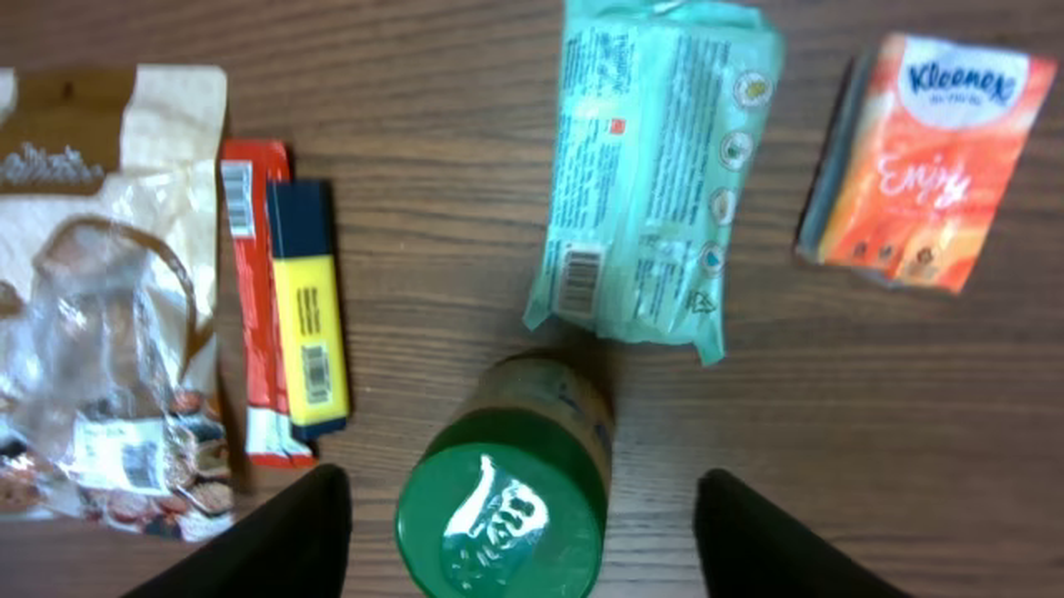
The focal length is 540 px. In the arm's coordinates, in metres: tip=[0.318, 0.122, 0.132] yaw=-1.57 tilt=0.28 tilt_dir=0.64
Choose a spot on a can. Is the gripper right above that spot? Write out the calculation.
Can: pixel (501, 514)
Going straight down, the gripper lands at: (580, 321)
Gap right in the picture ≈ -0.016 m
Gap up in the picture ≈ -0.041 m
Picture right, in the arm's axes = (cos(yaw), sin(yaw)) = (cos(-1.57), sin(-1.57)) = (0.001, -1.000)
Picture up, in the arm's axes = (-sin(yaw), cos(yaw)) = (1.000, 0.001)
Move = gap right × picture right + gap up × picture up = -0.016 × (0.001, -1.000) + (-0.041) × (1.000, 0.001) = (-0.041, 0.016) m
Target = tip + move = (0.318, 0.122) + (-0.041, 0.016) = (0.277, 0.138) m
Length of the move = √((-0.041)² + 0.016²) = 0.044 m
Lined up (within 0.02 m)? 0.044 ≥ 0.02, so no
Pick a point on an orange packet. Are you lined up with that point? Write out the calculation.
Orange packet: pixel (943, 98)
Going straight down, the gripper lands at: (580, 321)
Gap right in the picture ≈ 0.112 m
Gap up in the picture ≈ 0.081 m
Picture right, in the arm's axes = (cos(yaw), sin(yaw)) = (cos(-1.57), sin(-1.57)) = (0.001, -1.000)
Picture up, in the arm's axes = (-sin(yaw), cos(yaw)) = (1.000, 0.001)
Move = gap right × picture right + gap up × picture up = 0.112 × (0.001, -1.000) + 0.081 × (1.000, 0.001) = (0.081, -0.112) m
Target = tip + move = (0.318, 0.122) + (0.081, -0.112) = (0.399, 0.010) m
Length of the move = √(0.081² + (-0.112)²) = 0.138 m
Lined up (within 0.02 m)? 0.138 ≥ 0.02, so no
